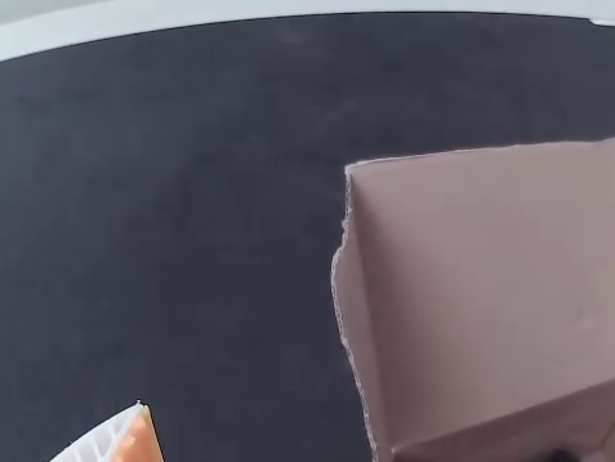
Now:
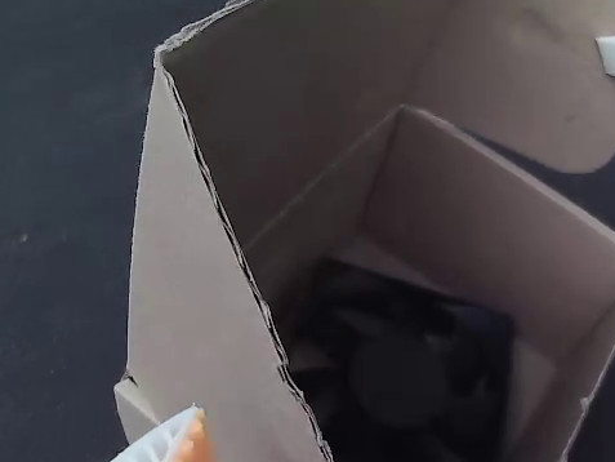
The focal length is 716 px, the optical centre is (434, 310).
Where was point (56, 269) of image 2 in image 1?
out of view
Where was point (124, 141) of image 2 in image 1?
[327, 410]
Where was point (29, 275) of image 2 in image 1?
out of view
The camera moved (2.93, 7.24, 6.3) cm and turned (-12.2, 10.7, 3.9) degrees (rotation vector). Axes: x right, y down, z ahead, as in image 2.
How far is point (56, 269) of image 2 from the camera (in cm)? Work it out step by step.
Same point in image 1: out of view, so can't triangulate
Estimated depth ≈ 29.9 cm
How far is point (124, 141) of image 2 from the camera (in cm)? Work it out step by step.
Same point in image 1: (327, 410)
Lens distortion: too large to triangulate
Estimated depth ≈ 35.4 cm
